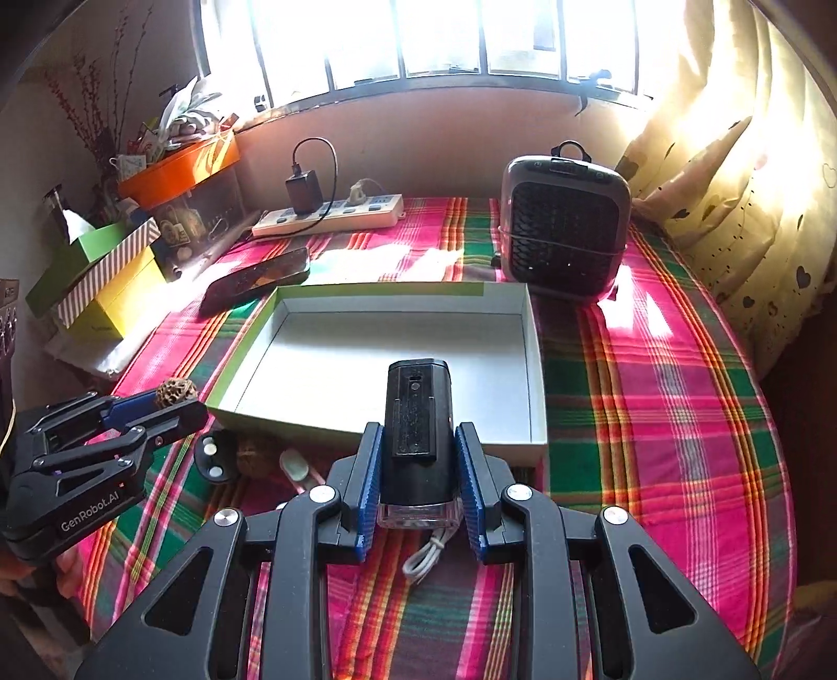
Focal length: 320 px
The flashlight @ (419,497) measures 2.4 cm across.
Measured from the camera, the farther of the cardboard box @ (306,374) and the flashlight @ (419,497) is the cardboard box.
